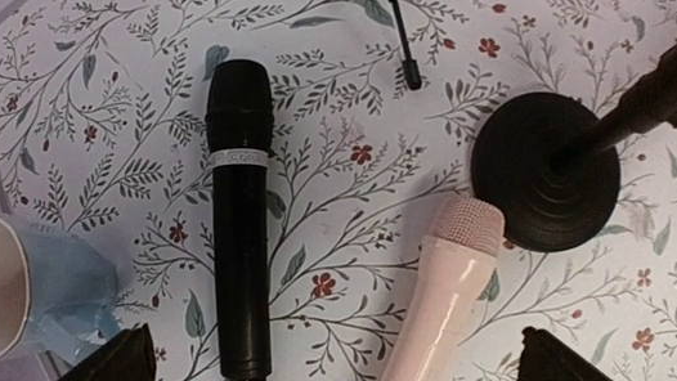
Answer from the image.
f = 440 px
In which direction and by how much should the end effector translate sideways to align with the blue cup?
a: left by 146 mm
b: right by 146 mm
a
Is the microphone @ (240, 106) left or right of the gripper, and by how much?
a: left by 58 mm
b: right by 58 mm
a
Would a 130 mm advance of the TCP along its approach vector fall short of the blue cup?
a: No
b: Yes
a
